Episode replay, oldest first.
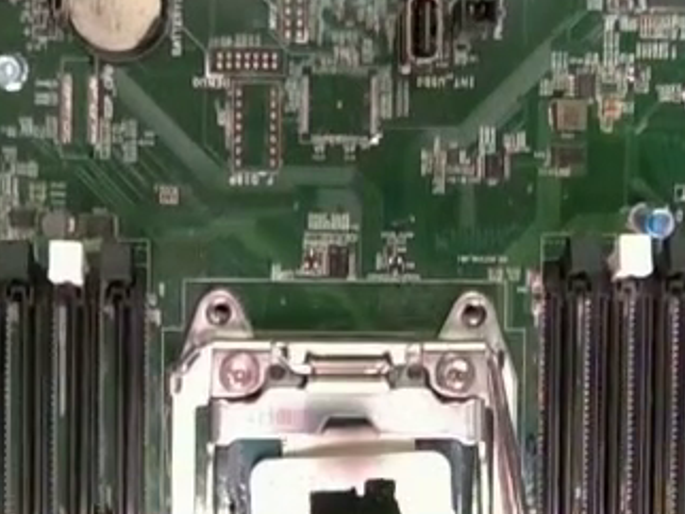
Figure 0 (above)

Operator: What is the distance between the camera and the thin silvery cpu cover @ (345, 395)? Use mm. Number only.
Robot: 183
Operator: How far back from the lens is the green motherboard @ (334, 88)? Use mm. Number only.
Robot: 184
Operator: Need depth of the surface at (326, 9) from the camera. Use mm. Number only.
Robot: 183
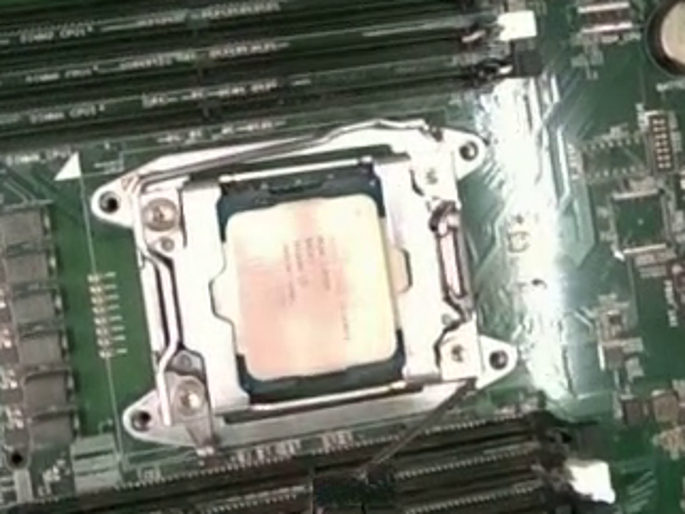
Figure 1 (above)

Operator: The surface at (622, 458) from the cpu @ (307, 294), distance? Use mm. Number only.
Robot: 99
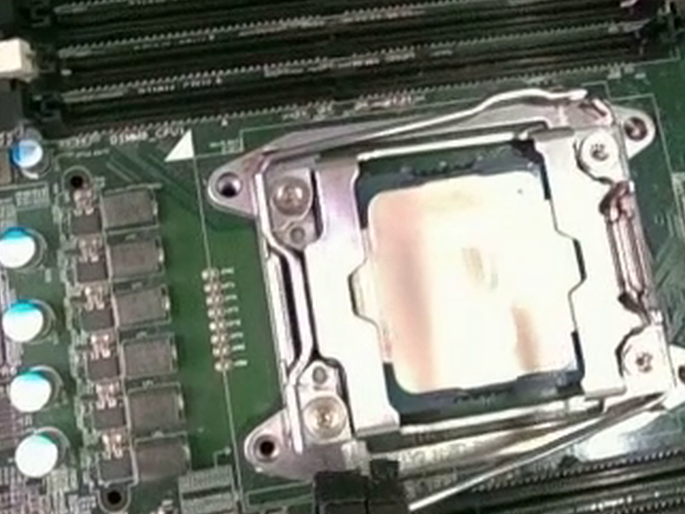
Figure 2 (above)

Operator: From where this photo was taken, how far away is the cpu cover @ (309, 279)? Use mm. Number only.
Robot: 179
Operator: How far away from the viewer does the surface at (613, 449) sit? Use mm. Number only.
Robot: 187
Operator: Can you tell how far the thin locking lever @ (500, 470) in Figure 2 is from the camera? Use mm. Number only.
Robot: 183
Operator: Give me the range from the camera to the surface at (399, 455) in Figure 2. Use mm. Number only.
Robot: 181
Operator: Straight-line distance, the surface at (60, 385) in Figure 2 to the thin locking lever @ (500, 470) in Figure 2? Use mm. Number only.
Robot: 93
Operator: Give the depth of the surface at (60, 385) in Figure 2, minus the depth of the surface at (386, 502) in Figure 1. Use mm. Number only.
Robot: 31
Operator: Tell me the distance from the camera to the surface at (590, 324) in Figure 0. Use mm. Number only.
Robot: 188
